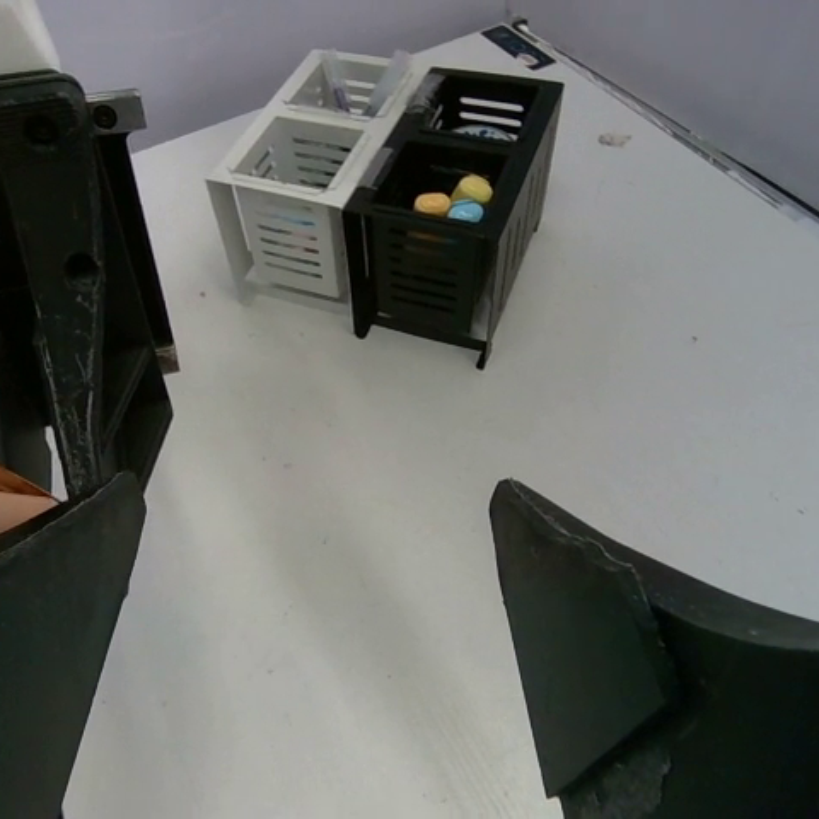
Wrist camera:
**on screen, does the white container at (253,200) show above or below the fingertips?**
above

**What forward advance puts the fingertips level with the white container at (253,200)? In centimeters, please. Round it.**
~35 centimeters

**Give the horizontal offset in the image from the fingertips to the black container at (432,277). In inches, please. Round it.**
3 inches to the right

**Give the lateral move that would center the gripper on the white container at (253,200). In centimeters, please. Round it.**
6 centimeters to the left

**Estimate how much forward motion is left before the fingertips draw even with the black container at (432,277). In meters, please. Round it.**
~0.30 meters

